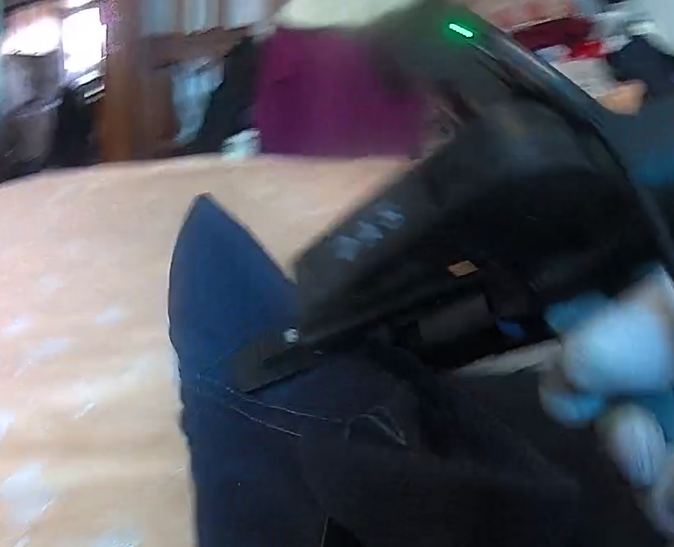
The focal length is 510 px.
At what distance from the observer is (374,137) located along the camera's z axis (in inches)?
59.63

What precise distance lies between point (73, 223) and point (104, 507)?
57.5 centimetres

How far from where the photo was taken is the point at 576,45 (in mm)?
1485

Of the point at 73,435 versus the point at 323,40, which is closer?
the point at 73,435

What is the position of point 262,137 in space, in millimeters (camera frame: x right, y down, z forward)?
(-234, -432, 1544)

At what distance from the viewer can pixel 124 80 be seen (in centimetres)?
177.5

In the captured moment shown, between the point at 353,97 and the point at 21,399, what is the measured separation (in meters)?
1.336

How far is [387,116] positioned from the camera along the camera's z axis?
1506 mm

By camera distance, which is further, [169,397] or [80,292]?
[80,292]

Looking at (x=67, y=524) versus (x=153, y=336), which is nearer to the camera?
(x=67, y=524)

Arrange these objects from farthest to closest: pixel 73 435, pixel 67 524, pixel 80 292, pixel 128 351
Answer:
pixel 80 292, pixel 128 351, pixel 73 435, pixel 67 524

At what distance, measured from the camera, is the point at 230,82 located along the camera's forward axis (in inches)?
65.74

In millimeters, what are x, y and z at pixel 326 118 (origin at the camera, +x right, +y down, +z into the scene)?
(-37, -464, 1453)

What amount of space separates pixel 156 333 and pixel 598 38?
1755 millimetres

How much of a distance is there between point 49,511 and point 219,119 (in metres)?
1.649

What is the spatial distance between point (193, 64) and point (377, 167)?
1.157 metres

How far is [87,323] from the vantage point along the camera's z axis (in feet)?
1.284

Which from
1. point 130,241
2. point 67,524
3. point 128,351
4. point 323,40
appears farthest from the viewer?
point 323,40

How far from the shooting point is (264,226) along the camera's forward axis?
2.148 feet

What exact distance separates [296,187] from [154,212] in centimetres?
26.1

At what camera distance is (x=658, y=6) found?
4.551 ft

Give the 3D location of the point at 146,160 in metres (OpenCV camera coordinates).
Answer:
(-0.769, -0.487, 1.931)

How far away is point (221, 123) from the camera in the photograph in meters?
1.689
